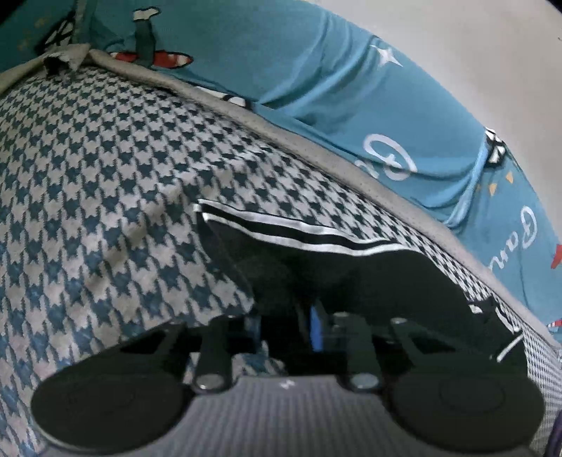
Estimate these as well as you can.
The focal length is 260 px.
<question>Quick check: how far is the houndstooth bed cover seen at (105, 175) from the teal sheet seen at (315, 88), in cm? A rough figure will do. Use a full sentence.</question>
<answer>The distance of the houndstooth bed cover seen at (105, 175) from the teal sheet seen at (315, 88) is about 25 cm.</answer>
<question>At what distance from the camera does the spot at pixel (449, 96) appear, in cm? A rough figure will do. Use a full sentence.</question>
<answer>The distance from the camera to the spot at pixel (449, 96) is 26 cm.</answer>
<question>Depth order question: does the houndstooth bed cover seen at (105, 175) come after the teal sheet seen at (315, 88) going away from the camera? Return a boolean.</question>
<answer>false</answer>
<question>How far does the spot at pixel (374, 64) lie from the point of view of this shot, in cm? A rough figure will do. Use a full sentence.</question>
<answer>The depth of the spot at pixel (374, 64) is 25 cm.</answer>
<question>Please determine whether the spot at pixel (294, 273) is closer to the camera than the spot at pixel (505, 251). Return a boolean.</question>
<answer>true</answer>
